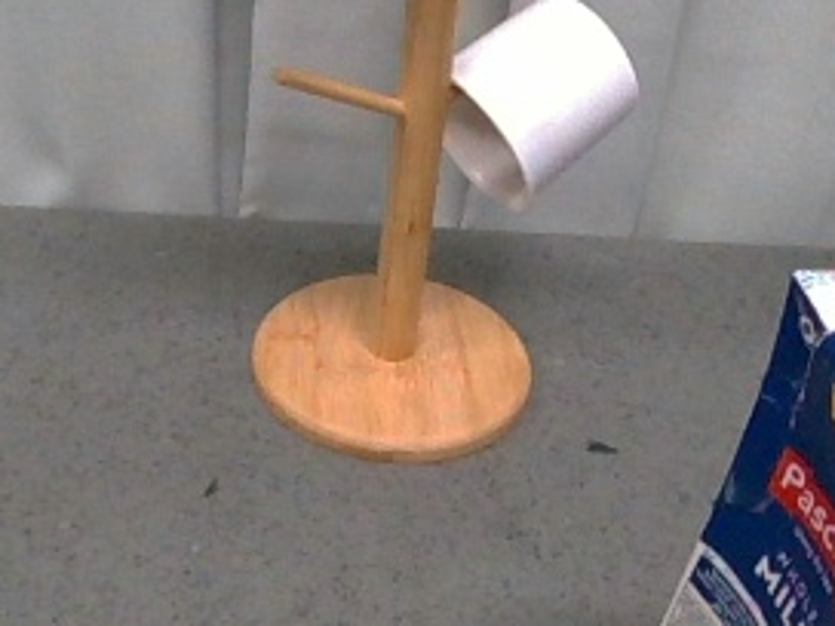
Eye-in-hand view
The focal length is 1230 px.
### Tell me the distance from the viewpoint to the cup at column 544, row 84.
Estimated at 49.5 cm.

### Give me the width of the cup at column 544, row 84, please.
Roughly 8.8 cm.

